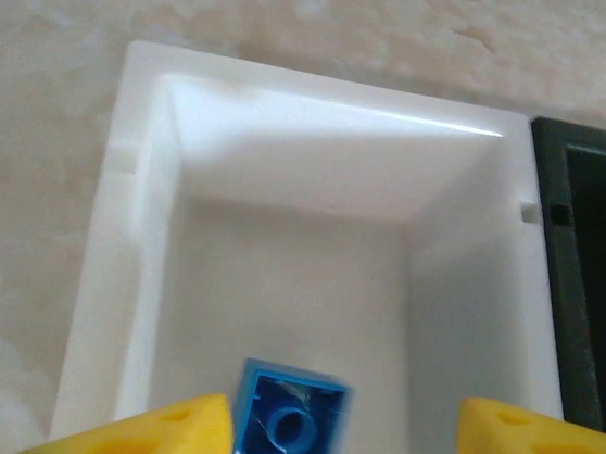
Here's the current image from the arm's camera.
The side-to-side move that centers the gripper on the blue block is 1.5 cm left.
The side offset from the fingertips to the white tray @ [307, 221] works out to 1.6 cm left.
For the fingertips to be even with the blue block, the arm must advance 2.2 cm.
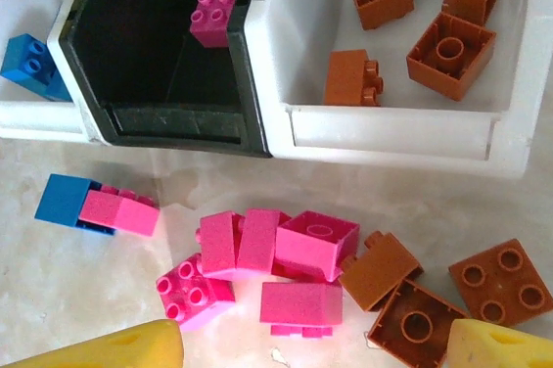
The side-to-side move that centers the gripper on the pink block @ [194, 299] is 6.3 cm left.
The side offset from the fingertips to the pink brick @ [218, 234] works out to 4.9 cm left.
For the fingertips to be even with the pink brick @ [218, 234], the arm must advance 10.2 cm.
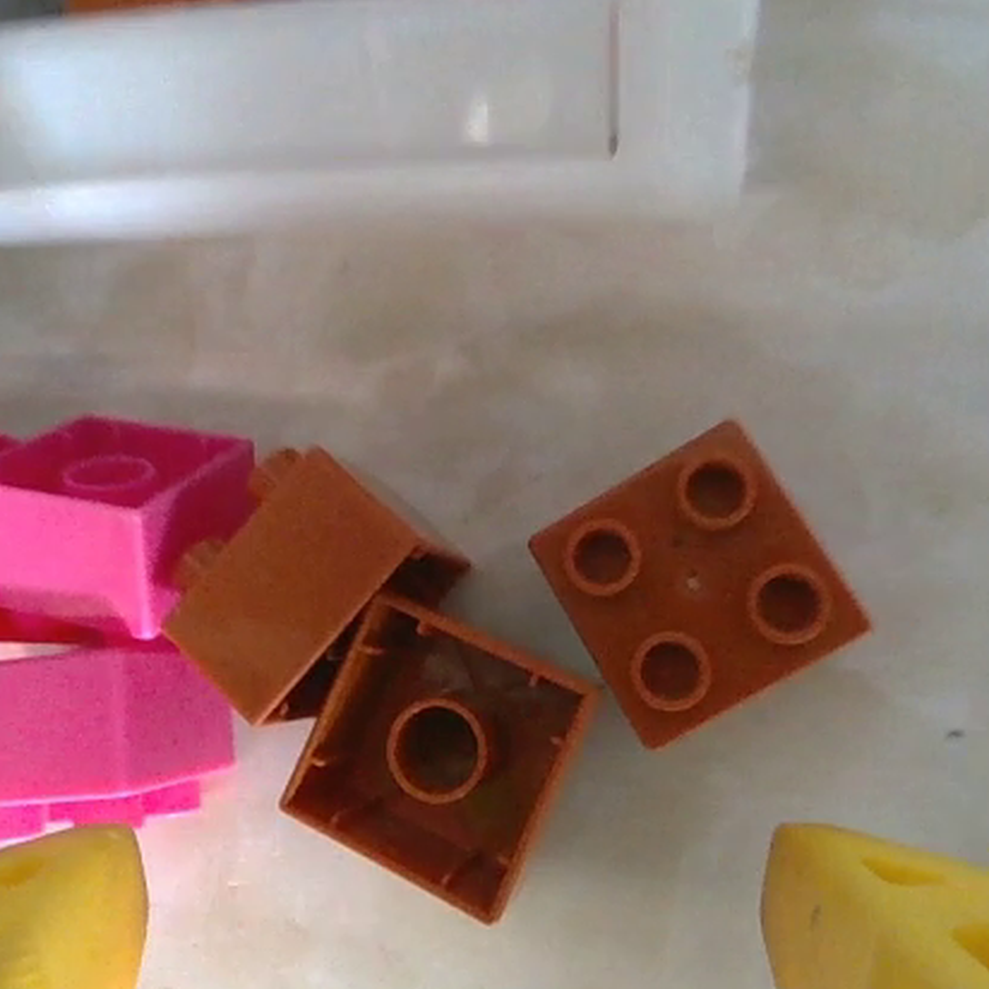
The side-to-side move that centers the gripper on the pink block @ [78, 519] is 4.9 cm left.
For the fingertips to be even with the pink block @ [78, 519], the arm must advance 4.3 cm.
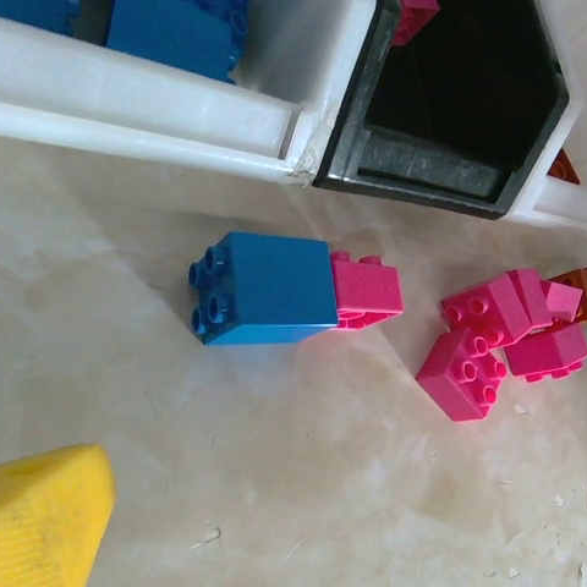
The side-to-side move that centers the gripper on the pink lego @ [368, 290] is 0.6 cm right.
For the fingertips to be even with the blue lego @ [264, 286], the arm must advance 7.3 cm.
